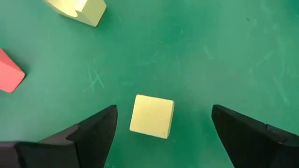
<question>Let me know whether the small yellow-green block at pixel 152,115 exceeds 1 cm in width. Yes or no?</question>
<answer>yes</answer>
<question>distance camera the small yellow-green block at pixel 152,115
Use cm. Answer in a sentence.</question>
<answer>The distance from the camera to the small yellow-green block at pixel 152,115 is 12.6 cm.</answer>
